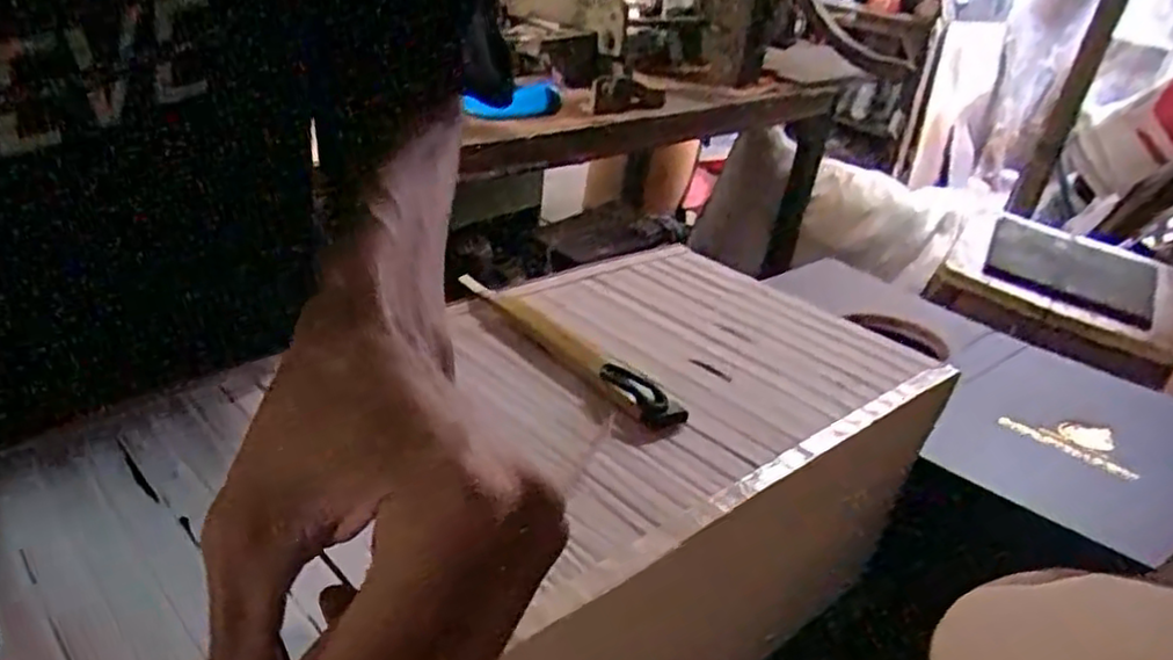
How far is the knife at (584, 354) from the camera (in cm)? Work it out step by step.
Edges: (457, 279), (683, 423)
True span parallel to the image plane ≈ 13.5 cm
Span in pixels = sqrt((683 - 457)^2 + (423 - 279)^2) = 268 px
Focal length ≈ 790 px
Depth = focal length * true span / span in pixels = 790 * 13.5 / 268 = 39.8 cm
